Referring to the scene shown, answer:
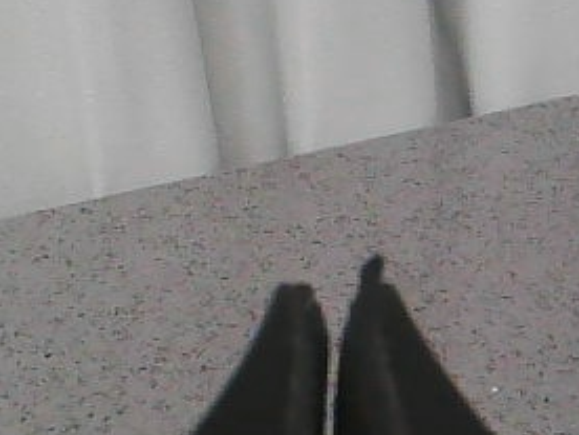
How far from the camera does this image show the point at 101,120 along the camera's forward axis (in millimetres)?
529

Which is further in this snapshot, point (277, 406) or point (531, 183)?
point (531, 183)

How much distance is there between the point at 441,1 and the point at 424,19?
0.02m

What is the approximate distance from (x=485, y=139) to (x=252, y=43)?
0.468 feet

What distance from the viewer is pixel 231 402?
8.8 centimetres

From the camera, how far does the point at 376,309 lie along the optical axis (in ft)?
0.34

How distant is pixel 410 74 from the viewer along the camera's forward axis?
58.9 centimetres

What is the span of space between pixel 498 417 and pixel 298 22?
0.23m

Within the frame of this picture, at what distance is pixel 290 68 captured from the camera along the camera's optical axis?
22.14 inches

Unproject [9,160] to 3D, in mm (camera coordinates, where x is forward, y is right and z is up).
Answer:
(556, -148, 31)

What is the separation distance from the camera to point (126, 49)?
0.51 metres

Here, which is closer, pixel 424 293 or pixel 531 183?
pixel 424 293

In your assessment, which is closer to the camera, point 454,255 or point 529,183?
point 454,255

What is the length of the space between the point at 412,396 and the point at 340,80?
1.608 ft

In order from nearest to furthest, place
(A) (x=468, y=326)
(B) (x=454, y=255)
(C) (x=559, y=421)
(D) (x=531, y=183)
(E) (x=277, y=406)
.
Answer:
(E) (x=277, y=406), (C) (x=559, y=421), (A) (x=468, y=326), (B) (x=454, y=255), (D) (x=531, y=183)

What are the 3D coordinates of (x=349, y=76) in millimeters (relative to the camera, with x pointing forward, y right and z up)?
(571, 33, 78)

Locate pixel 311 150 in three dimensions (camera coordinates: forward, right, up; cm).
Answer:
(59.0, 1.2, 3.8)

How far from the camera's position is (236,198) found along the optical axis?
550 mm

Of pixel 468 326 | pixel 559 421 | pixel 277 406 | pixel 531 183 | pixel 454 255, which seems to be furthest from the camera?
pixel 531 183

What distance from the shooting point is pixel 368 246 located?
0.51 metres

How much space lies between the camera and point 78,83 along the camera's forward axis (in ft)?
1.70

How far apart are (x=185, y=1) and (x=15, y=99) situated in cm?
10.2

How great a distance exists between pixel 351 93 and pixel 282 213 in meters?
0.09
